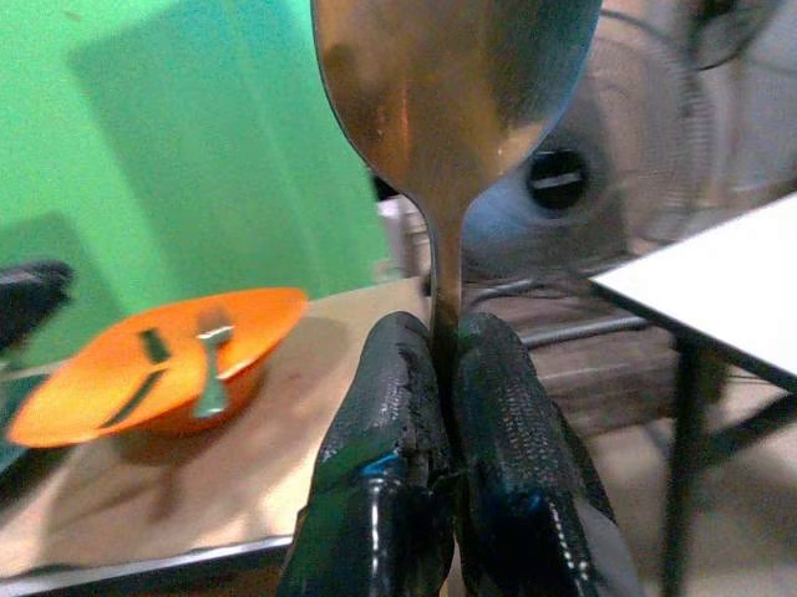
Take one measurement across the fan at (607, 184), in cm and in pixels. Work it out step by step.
Real size ~ 36.3 cm
Endpoints: (546, 276), (686, 66)
Size in pixels = sqrt((686 - 546)**2 + (276 - 66)**2) = 252 px
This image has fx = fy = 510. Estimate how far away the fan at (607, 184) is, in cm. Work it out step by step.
Depth = focal length * real size / size in pixels = 510 * 36.3 / 252 = 73.5 cm
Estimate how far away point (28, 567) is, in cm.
34.2
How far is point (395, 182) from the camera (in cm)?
9.3
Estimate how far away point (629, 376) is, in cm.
75.2
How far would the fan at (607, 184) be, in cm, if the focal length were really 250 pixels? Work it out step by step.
Depth = focal length * real size / size in pixels = 250 * 36.3 / 252 = 36.0 cm
